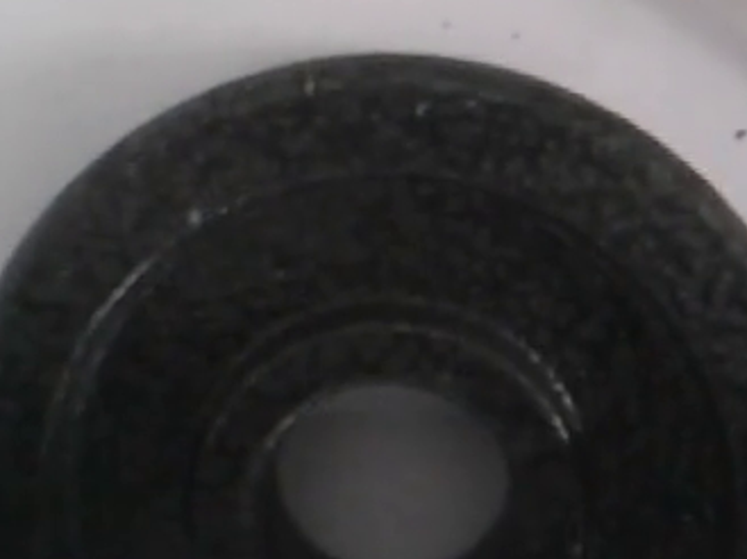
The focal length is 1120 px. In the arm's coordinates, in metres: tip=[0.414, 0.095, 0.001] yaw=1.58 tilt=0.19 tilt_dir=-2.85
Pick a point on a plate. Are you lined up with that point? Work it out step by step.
Plate: pixel (666, 376)
Going straight down, the gripper lands at: (450, 490)
Offset right in the image: about 0.022 m
Offset up in the image: about 0.016 m
Image right, in the arm's axes = (cos(yaw), sin(yaw)) = (cos(1.58), sin(1.58)) = (-0.009, 1.000)
Image up, in the arm's axes = (-sin(yaw), cos(yaw)) = (-1.000, -0.009)
Move = offset right * image right + offset up * image up = 0.022 * (-0.009, 1.000) + 0.016 * (-1.000, -0.009) = (-0.016, 0.022) m
New position = tip + move = (0.414, 0.095) + (-0.016, 0.022) = (0.398, 0.117) m
Distance to move = sqrt((-0.016)^2 + 0.022^2) = 0.027 m
Lined up (within 0.02 m)? 0.027 >= 0.02, so no
